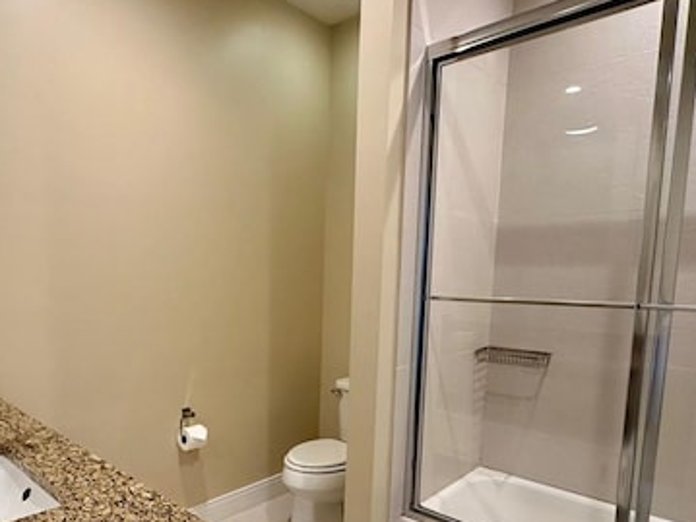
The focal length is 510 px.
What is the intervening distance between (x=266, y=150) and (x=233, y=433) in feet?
4.55

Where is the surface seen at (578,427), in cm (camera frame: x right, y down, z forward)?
(94, 71, 223)

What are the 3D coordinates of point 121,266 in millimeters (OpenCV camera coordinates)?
(-898, 25, 1922)

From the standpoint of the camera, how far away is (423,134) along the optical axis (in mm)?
1889

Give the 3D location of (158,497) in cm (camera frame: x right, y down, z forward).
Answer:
(-35, 44, 85)

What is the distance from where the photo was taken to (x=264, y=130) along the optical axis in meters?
2.53

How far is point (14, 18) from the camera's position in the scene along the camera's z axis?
1.64 metres

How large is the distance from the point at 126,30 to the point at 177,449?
172 cm

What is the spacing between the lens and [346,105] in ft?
9.39

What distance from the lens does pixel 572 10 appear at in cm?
171

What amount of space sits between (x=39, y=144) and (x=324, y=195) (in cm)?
150

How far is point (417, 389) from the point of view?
1875 millimetres

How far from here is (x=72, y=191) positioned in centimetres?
177

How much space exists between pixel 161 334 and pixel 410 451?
3.63ft

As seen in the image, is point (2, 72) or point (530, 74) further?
point (530, 74)

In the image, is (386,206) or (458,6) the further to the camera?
(458,6)

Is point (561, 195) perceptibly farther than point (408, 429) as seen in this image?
Yes

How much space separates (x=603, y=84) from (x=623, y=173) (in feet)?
1.18

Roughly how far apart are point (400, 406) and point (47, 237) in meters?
1.38

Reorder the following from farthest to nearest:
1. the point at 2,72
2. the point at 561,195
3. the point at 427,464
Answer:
the point at 561,195, the point at 427,464, the point at 2,72

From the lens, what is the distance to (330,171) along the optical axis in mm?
2883

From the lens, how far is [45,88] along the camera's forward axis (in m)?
1.71

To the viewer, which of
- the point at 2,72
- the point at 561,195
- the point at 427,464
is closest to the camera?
the point at 2,72
